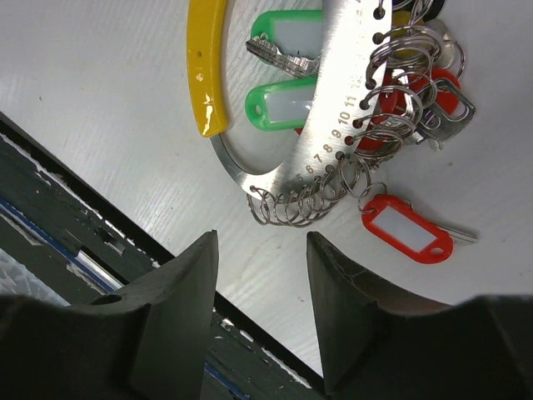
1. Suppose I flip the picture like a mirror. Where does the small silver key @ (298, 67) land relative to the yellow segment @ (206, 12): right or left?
left
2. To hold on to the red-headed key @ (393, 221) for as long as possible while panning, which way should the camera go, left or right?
right
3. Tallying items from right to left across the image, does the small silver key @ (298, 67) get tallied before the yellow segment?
yes
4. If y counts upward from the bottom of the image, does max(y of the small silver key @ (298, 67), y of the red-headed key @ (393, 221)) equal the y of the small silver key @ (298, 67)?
yes
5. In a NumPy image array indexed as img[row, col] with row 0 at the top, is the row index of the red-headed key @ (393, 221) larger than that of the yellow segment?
yes
